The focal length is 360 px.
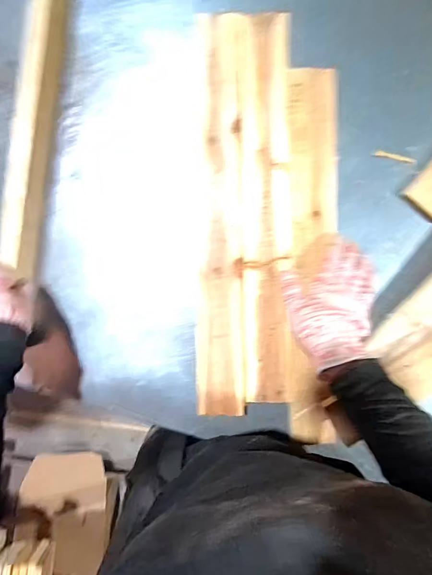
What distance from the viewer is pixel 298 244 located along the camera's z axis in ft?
1.541

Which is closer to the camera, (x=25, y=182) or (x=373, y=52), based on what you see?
(x=25, y=182)

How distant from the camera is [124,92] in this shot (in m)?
0.490

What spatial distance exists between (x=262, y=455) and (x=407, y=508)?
14.1 centimetres

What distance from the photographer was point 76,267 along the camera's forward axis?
19.27 inches

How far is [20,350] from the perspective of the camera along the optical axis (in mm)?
380

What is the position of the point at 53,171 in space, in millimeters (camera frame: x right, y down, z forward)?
(-220, -158, 483)

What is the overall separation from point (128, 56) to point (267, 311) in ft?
1.293

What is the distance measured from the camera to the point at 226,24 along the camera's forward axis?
17.63 inches

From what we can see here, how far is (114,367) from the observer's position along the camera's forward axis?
499 millimetres

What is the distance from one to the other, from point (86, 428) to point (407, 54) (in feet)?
4.281

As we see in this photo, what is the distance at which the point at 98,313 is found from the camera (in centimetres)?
49.9

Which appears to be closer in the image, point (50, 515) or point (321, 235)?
point (321, 235)

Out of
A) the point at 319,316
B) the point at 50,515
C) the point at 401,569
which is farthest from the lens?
the point at 50,515

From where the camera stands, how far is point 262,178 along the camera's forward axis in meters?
0.467

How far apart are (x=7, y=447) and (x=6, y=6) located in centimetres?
129.9

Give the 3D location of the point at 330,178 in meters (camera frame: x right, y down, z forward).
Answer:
(0.150, -0.143, 0.469)

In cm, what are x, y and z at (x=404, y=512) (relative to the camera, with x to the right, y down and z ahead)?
(9.8, 11.7, 18.6)

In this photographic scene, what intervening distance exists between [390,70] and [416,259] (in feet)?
0.860

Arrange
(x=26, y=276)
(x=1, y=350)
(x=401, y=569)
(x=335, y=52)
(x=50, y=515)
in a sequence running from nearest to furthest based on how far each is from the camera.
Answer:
(x=401, y=569)
(x=1, y=350)
(x=26, y=276)
(x=335, y=52)
(x=50, y=515)

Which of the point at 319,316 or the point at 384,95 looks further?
the point at 384,95

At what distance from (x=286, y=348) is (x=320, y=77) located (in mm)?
352

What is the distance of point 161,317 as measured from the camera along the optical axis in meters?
0.518
